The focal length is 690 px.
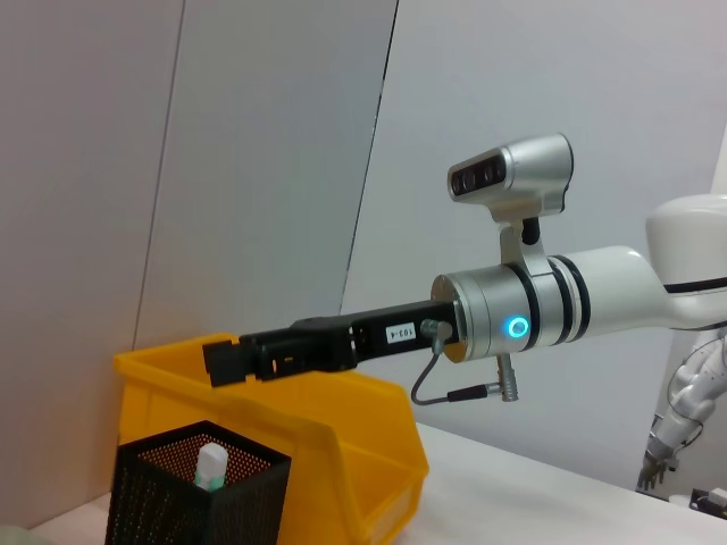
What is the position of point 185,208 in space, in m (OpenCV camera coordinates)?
(-0.139, -0.055, 0.568)

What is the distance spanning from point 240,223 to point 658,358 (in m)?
0.504

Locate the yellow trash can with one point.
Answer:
(342, 455)

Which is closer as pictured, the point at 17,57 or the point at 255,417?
the point at 17,57

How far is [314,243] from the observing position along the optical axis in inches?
31.54

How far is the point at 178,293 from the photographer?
1.922 feet

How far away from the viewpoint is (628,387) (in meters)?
0.815

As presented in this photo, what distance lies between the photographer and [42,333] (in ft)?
1.520

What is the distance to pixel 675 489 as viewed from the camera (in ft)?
8.178

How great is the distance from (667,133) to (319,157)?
15.38 inches

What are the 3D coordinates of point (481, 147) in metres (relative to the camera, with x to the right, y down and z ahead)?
(0.153, -0.157, 0.848)

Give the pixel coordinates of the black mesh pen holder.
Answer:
(172, 500)

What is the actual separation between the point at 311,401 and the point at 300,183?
0.826ft

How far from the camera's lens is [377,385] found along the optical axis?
1.901 ft

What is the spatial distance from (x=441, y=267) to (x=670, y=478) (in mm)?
2051

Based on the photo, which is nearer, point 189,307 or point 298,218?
point 189,307

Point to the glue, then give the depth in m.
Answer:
(212, 463), 0.362 m

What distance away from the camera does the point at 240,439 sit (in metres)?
0.440

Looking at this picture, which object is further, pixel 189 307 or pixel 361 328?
pixel 189 307

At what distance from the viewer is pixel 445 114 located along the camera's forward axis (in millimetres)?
859
